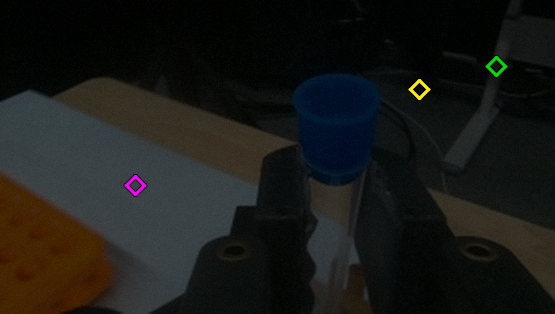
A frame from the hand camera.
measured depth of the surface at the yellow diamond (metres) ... 1.8
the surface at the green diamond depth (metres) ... 1.4
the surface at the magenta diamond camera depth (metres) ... 0.4
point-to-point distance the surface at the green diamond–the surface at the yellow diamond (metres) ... 0.4
